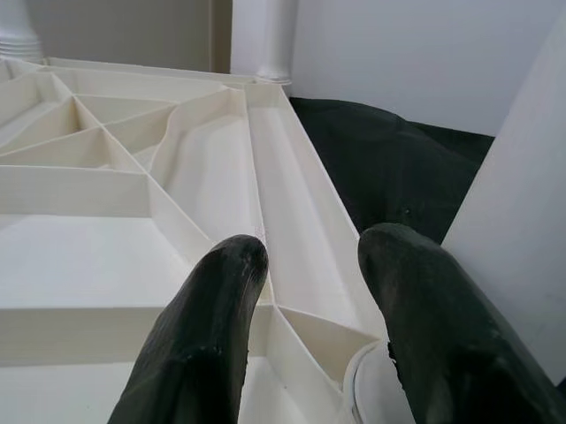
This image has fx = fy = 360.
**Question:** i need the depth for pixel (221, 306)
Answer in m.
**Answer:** About 0.066 metres

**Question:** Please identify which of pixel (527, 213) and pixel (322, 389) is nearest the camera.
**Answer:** Pixel (527, 213)

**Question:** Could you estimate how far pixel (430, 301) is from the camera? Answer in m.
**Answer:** About 0.067 metres

